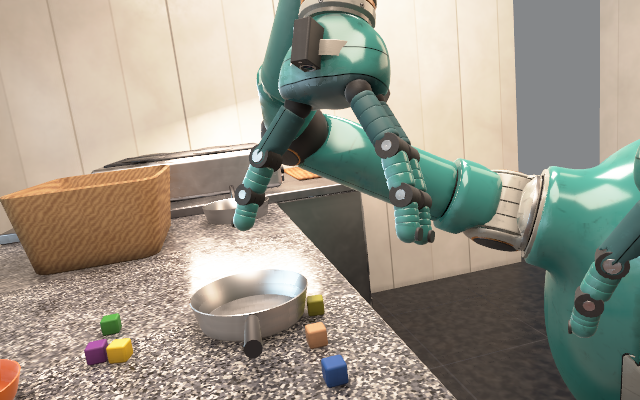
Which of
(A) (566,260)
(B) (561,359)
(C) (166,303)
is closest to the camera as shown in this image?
(A) (566,260)

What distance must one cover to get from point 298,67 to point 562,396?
79.29 inches

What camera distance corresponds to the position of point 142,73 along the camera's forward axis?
2507mm

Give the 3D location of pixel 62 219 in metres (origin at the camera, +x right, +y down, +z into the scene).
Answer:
(-0.655, 0.050, 1.129)

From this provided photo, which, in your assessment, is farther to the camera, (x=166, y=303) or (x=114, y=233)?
(x=114, y=233)

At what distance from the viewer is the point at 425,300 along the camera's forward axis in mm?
2849

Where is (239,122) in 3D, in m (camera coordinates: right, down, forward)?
(-0.485, -0.467, 2.676)

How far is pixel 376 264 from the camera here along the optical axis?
3.037 m

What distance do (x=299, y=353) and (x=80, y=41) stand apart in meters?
2.439

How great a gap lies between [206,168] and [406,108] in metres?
1.542

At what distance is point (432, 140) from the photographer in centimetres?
299.8

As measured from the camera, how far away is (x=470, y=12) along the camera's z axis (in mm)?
2925

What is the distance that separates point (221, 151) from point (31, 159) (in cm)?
125.8

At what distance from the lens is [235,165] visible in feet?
6.304

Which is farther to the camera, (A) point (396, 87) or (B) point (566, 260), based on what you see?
(A) point (396, 87)

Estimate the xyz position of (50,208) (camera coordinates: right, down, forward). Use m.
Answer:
(-0.677, 0.021, 1.115)

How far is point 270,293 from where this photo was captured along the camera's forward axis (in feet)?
2.781

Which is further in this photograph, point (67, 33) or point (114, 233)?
point (67, 33)

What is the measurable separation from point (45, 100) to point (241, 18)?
117.0 centimetres

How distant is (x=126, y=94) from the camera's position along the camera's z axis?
2504 mm

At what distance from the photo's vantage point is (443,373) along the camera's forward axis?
6.750 ft

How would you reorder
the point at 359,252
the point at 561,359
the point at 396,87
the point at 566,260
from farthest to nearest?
1. the point at 396,87
2. the point at 359,252
3. the point at 561,359
4. the point at 566,260

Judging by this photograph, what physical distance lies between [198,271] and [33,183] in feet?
6.342
